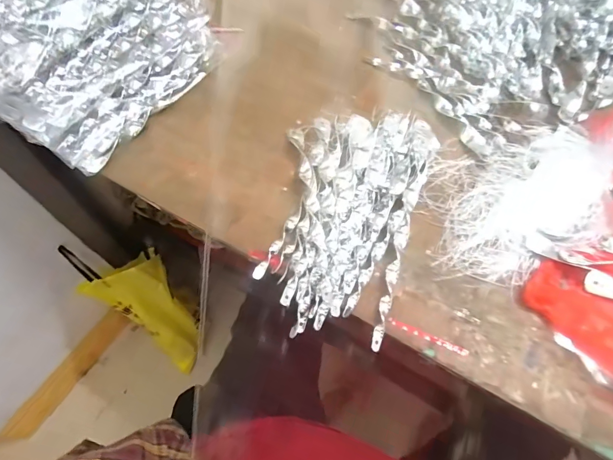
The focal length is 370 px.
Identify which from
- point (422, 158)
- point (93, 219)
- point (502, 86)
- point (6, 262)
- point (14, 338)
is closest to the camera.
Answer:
point (422, 158)

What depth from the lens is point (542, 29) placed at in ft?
2.114

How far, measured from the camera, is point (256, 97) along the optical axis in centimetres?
67.2

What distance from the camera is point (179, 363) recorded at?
1.080 metres

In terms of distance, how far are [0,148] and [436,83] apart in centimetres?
77.5

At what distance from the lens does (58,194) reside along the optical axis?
0.856m

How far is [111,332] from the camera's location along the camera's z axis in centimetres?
101.6

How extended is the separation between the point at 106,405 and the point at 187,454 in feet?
2.750

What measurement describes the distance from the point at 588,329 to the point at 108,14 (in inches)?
26.97

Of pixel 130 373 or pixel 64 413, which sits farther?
pixel 130 373

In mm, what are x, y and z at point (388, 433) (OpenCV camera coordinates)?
(224, 559, 1026)

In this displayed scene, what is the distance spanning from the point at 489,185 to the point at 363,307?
24.9cm

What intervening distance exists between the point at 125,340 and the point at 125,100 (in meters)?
0.826

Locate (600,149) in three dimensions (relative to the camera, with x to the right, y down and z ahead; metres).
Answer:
(0.418, -0.114, 0.531)

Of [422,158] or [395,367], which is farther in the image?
[395,367]

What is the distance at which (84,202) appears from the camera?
3.031 feet

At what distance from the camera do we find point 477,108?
58.6 cm

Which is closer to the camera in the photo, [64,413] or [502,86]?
[502,86]

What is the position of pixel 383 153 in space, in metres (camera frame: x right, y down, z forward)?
(0.101, -0.100, 0.488)

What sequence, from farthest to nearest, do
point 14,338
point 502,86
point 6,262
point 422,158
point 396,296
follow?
1. point 14,338
2. point 6,262
3. point 502,86
4. point 422,158
5. point 396,296

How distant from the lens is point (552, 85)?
2.021 feet

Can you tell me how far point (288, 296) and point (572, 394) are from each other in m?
0.302

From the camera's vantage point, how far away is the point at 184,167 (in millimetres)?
636
